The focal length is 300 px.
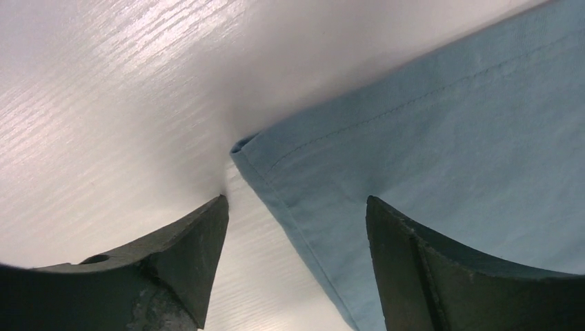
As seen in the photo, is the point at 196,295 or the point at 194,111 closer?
the point at 196,295

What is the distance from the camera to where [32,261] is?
0.160 metres

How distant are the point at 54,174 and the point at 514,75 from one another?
212 mm

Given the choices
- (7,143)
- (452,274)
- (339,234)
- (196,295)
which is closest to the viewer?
(452,274)

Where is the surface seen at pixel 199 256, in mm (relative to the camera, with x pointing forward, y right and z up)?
(107, -35, -32)

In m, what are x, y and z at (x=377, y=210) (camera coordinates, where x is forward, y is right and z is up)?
(0.129, 0.034, -0.018)

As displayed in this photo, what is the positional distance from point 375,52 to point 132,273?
0.365 ft

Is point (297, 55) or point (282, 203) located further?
point (282, 203)

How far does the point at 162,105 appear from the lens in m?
0.122

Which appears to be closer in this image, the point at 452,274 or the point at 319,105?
the point at 452,274

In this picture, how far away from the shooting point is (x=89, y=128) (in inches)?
4.90

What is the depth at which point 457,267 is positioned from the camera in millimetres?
68

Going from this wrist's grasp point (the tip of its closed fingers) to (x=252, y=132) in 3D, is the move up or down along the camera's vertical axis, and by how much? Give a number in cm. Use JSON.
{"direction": "up", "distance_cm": 3.4}

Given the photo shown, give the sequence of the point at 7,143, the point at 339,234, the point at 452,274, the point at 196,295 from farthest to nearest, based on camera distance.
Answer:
the point at 339,234 > the point at 7,143 > the point at 196,295 > the point at 452,274

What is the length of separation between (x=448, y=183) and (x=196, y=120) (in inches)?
5.15

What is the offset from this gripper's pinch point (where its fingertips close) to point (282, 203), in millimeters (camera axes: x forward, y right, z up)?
(6, -7, -1)

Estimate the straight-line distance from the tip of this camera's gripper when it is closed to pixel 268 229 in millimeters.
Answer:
26

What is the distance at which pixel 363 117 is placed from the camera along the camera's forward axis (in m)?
0.134

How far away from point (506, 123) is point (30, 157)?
0.718 ft

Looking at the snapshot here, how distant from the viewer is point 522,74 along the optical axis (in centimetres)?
13.0

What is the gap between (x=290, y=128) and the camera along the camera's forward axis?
133mm

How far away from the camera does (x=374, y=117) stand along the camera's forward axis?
0.441 ft

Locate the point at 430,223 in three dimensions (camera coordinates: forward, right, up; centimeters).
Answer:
(17.3, 7.8, -3.2)

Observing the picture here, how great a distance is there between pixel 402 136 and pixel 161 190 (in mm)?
119

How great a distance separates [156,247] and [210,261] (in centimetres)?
4.1

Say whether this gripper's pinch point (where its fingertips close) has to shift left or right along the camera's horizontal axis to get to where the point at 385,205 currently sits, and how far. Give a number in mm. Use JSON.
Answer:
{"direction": "right", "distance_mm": 39}

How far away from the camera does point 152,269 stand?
2.82 inches
